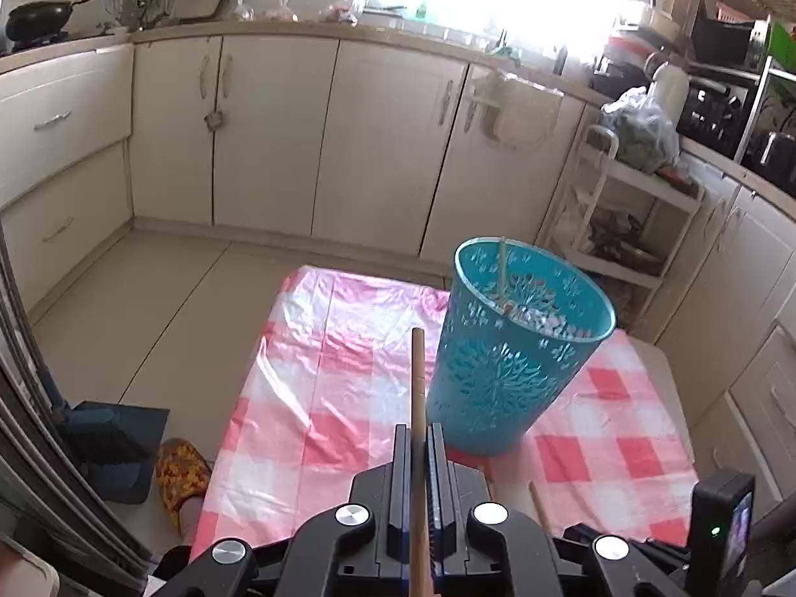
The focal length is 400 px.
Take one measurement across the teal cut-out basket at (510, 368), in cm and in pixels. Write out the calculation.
Physical size: about 11.4 cm
Opposite edges: (440, 337), (585, 364)
Apparent size = sqrt((585 - 440)^2 + (364 - 337)^2) = 147 px
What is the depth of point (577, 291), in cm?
32.5
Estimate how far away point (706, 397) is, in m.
0.835
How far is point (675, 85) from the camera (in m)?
0.902
